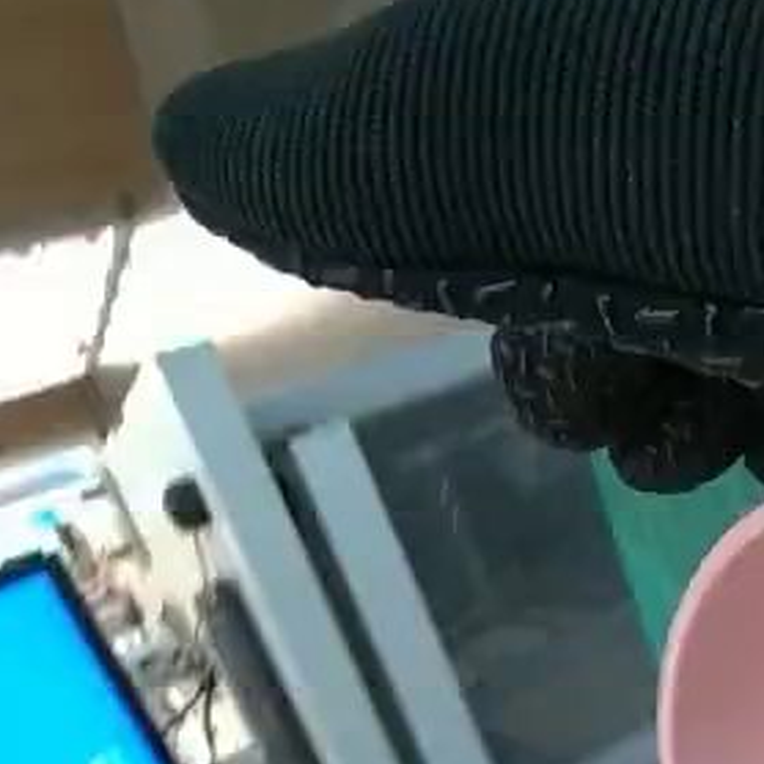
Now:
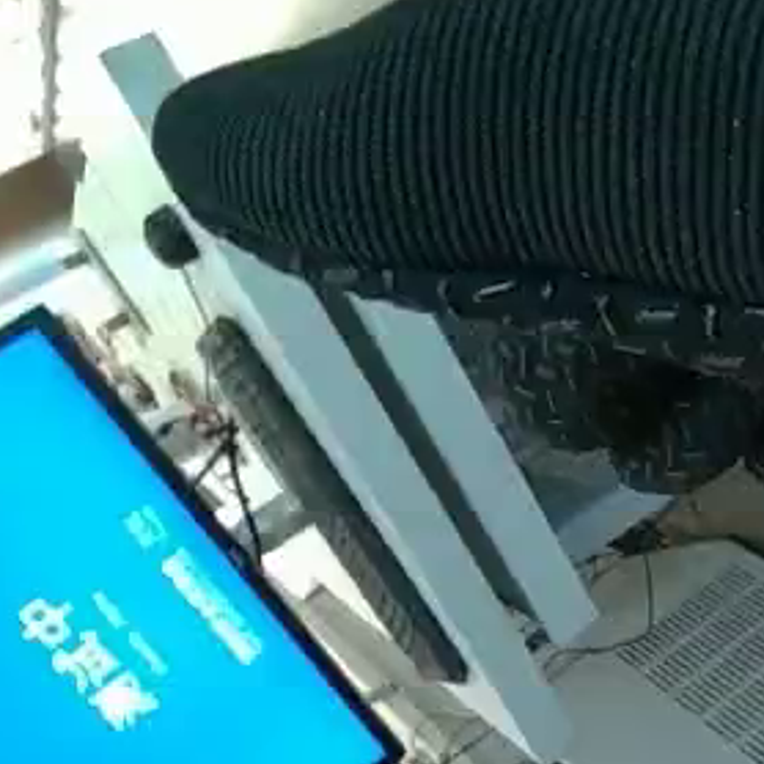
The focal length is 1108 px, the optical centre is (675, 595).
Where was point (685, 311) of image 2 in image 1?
on the gripper
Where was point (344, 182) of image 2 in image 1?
on the gripper
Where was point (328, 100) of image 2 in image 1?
on the gripper
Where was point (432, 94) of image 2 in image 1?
on the gripper
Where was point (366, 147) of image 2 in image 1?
on the gripper
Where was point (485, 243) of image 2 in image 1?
on the gripper
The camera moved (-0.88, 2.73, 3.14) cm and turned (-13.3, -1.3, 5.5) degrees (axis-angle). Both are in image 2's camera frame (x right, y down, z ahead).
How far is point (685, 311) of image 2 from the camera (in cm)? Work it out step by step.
Same point in image 1: it moves with the camera, so can't triangulate
Depth ≈ 7.3 cm
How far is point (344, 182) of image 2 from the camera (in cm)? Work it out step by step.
Same point in image 1: it moves with the camera, so can't triangulate
Depth ≈ 8.1 cm
